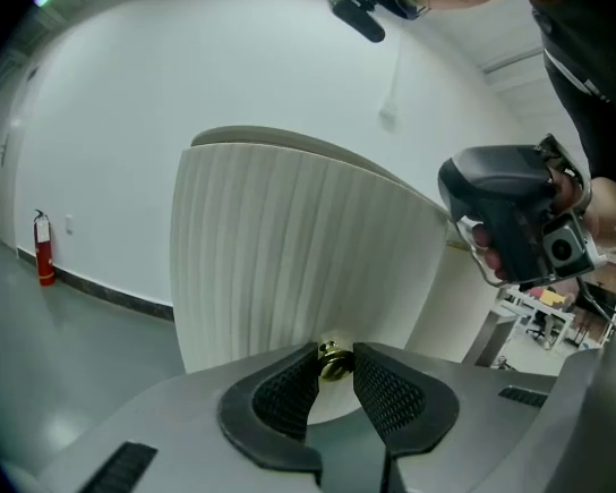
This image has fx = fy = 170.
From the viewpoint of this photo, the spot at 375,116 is 75.3 cm away.
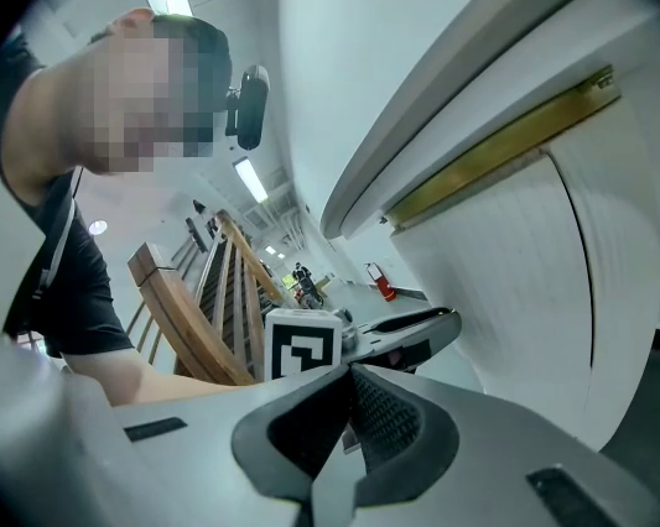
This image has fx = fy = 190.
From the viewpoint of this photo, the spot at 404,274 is 148.4 cm away.
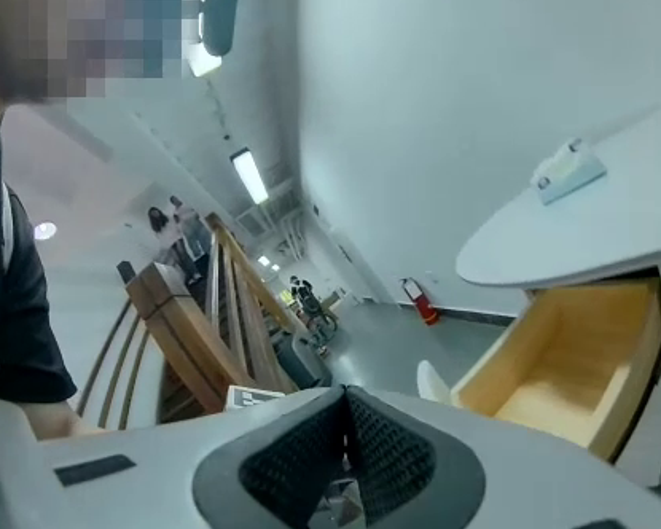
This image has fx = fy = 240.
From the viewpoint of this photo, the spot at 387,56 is 79.8 cm away.
